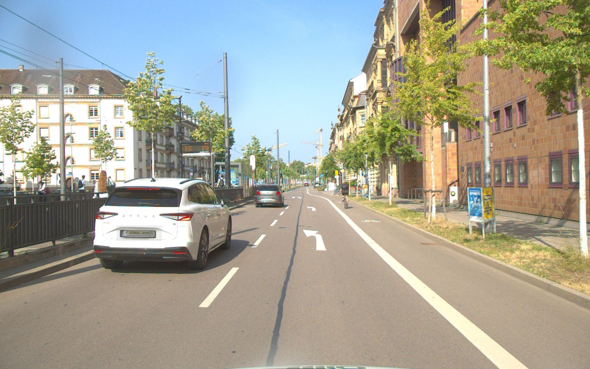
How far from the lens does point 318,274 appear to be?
28.2 ft

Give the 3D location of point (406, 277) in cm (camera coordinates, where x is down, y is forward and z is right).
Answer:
(153, 834, 179)

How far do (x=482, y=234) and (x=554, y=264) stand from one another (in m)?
4.53

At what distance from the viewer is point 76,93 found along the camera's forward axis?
77.6 meters

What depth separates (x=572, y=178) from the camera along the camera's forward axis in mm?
14169

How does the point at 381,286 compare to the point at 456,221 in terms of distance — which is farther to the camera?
the point at 456,221

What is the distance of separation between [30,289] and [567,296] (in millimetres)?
7725

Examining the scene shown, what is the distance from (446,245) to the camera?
42.7 feet

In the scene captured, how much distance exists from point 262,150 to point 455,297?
1741 inches

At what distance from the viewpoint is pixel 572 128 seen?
14.0 meters

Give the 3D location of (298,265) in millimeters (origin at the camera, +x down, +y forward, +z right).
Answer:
(1534, 9480, -30)

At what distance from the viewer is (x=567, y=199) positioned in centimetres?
1444

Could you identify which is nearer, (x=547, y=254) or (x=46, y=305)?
(x=46, y=305)

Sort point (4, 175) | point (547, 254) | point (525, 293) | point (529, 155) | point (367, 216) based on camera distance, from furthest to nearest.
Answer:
point (4, 175) → point (367, 216) → point (529, 155) → point (547, 254) → point (525, 293)

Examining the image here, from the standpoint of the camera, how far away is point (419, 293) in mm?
7104

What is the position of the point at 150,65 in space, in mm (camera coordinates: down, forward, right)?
(-4054, 18298, -5496)

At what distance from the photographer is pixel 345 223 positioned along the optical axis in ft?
64.4

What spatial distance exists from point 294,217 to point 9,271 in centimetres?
1484

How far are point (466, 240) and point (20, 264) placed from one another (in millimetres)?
9890

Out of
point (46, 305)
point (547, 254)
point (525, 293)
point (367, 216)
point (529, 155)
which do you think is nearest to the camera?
point (46, 305)

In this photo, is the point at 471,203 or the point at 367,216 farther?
the point at 367,216

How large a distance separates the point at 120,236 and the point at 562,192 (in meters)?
12.7

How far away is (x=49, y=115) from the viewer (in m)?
76.4
